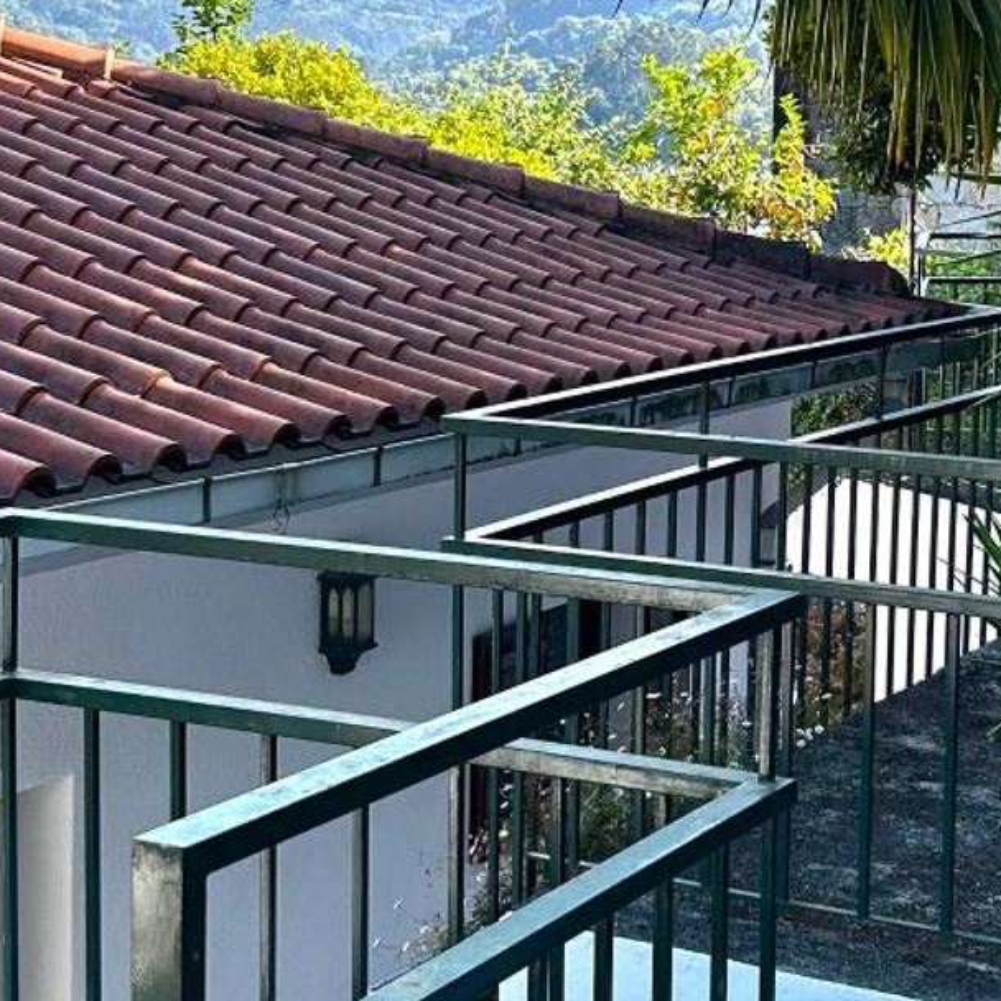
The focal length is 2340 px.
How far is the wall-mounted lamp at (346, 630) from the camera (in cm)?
750.8
